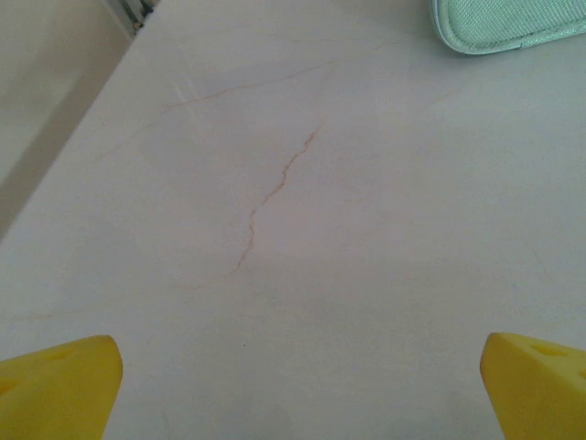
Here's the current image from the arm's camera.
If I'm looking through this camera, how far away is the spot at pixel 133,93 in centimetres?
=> 30.3 cm
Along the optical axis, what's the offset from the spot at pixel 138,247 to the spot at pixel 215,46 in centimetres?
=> 10.4 cm
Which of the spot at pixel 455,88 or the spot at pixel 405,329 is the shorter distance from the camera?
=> the spot at pixel 405,329
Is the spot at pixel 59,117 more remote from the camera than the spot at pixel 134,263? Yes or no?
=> yes
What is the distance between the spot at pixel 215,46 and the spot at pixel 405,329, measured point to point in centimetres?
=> 27.9 cm
